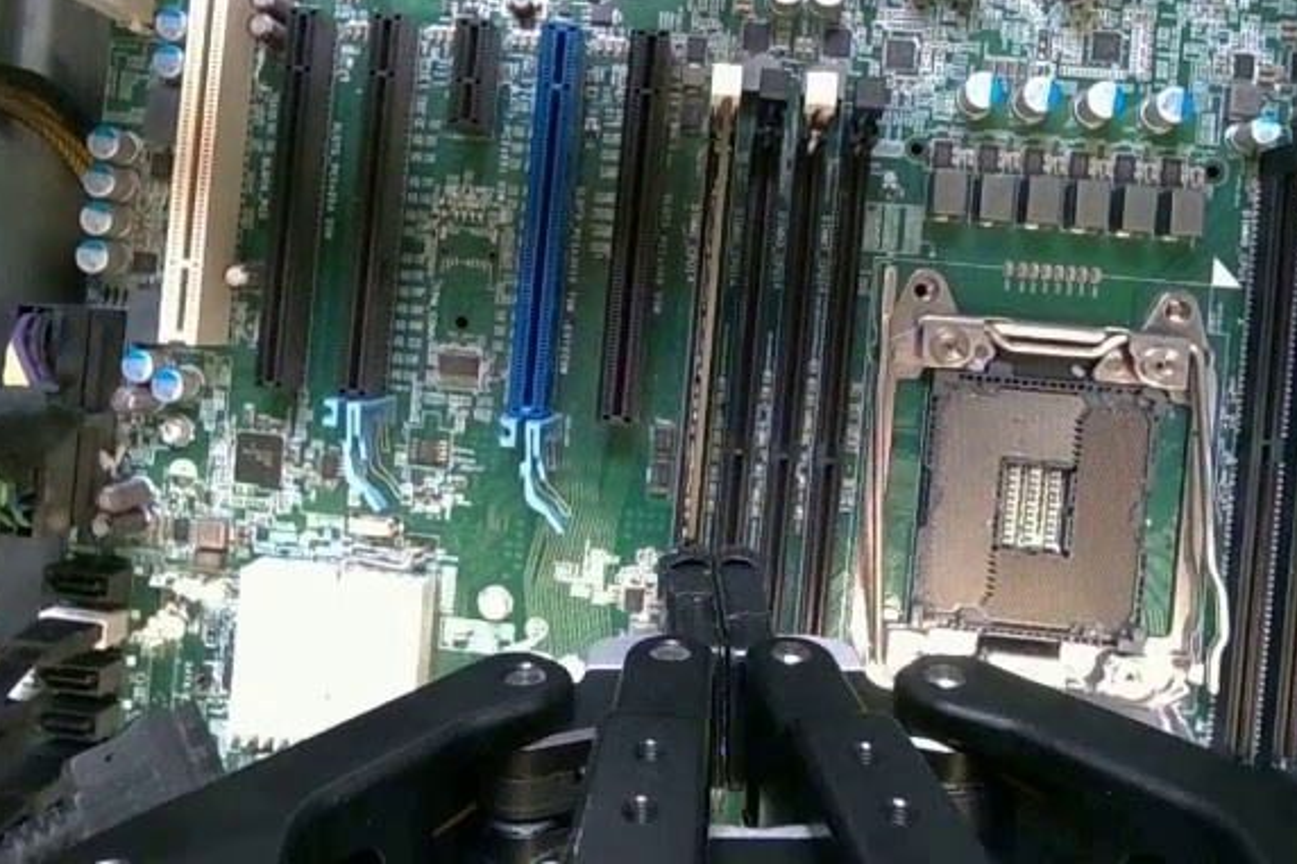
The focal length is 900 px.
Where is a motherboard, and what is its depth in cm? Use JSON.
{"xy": [783, 200], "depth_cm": 20.6}
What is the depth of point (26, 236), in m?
0.207
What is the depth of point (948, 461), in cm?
20.1
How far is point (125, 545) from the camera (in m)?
0.218
